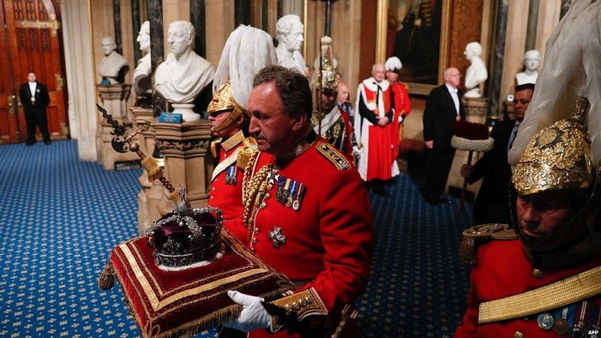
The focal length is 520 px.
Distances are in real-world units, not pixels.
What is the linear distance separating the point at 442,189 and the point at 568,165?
6.11m

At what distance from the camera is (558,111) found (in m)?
1.56

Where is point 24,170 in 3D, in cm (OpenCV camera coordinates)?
(-485, 2, 923)

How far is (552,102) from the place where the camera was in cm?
155

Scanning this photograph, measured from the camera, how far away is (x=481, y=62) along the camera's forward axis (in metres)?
7.27

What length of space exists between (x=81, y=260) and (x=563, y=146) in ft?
15.6

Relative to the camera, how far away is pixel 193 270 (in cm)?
169

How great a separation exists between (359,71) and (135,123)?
4.37 meters

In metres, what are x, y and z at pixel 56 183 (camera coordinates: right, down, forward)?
(-3.84, 0.22, 8.26)

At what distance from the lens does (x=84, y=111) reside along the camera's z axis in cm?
956

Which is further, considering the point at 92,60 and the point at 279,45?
the point at 92,60

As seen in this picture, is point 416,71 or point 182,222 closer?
point 182,222

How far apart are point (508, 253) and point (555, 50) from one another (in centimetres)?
62

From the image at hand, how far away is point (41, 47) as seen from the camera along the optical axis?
12.3 m

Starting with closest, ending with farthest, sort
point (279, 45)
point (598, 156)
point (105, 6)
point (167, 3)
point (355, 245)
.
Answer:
point (598, 156) → point (355, 245) → point (167, 3) → point (279, 45) → point (105, 6)

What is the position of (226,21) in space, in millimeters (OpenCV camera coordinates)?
(-696, -1397, 4957)

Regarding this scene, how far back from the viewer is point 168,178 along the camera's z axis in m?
4.84

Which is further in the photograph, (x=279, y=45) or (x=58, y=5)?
(x=58, y=5)

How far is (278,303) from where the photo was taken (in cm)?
160

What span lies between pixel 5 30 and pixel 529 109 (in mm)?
12804

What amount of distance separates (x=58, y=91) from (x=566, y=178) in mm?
13293

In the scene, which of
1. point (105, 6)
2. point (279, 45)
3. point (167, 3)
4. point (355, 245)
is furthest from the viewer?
point (105, 6)

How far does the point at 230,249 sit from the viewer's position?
6.22ft
